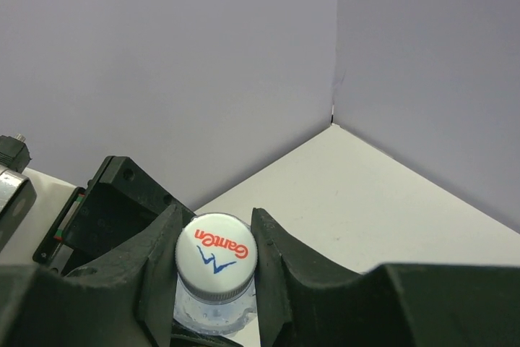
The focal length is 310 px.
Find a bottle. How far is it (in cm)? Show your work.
Pixel: (214, 309)
Endpoints: (179, 273), (253, 275)
Size in the image = sqrt((253 - 179)**2 + (275 - 273)**2) = 74 px
Physical size ~ 2.6 cm
Distance = focal length * physical size / size in the image = 310 * 2.6 / 74 = 10.9 cm
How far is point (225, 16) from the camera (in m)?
0.590
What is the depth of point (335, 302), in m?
0.047
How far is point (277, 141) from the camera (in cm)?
87.6
